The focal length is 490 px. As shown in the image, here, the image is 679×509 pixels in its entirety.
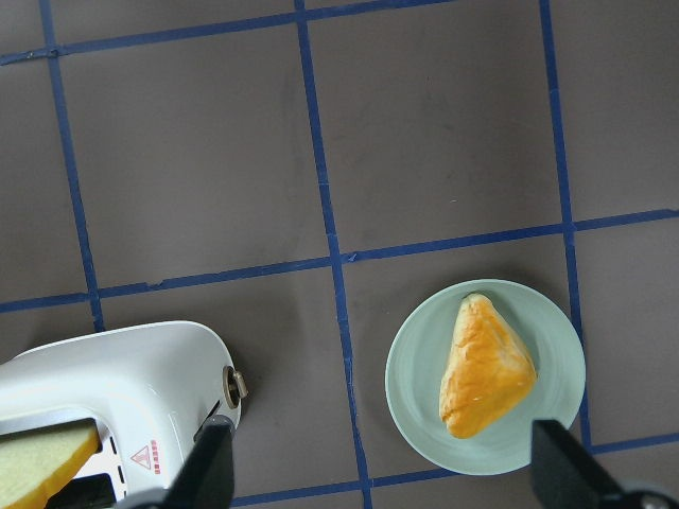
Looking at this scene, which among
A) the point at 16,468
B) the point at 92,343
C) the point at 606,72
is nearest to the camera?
the point at 16,468

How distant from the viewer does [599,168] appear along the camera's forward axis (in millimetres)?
496

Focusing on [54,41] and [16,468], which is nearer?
[16,468]

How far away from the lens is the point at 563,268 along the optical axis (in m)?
0.505

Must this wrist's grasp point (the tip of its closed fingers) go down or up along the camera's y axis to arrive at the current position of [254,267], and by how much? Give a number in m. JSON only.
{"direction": "up", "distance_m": 0.044}

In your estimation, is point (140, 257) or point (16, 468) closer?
point (16, 468)

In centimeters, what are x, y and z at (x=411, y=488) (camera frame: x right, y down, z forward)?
(7.3, 24.8, 52.3)

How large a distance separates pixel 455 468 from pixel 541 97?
0.384 meters

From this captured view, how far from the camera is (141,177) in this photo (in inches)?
19.20

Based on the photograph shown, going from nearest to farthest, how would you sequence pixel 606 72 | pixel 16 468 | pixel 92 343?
pixel 16 468 → pixel 92 343 → pixel 606 72

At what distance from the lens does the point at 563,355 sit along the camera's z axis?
19.67 inches

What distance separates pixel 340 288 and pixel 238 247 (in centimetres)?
11.1

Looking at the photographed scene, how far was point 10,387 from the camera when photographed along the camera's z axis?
0.348 metres

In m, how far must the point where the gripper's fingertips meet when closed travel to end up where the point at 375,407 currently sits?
0.369

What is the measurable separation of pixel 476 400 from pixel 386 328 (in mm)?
110

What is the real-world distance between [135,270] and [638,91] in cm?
53.4

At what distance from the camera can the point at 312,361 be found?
0.508m

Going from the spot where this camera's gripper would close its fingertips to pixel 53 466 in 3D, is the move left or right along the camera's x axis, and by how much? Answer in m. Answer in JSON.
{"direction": "left", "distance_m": 0.197}

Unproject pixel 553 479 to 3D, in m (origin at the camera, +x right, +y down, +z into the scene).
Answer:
(0.056, 0.059, 0.130)

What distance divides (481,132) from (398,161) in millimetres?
87

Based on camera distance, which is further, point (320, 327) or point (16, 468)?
point (320, 327)

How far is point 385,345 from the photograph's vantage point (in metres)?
0.508

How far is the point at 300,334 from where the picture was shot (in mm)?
506

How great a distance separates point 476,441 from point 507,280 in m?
0.171

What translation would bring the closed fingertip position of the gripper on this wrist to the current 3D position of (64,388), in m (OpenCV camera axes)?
(-0.205, 0.036, 0.182)

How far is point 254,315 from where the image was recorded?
50.3 centimetres

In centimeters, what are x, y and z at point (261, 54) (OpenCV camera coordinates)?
(-7.8, -19.4, 47.9)
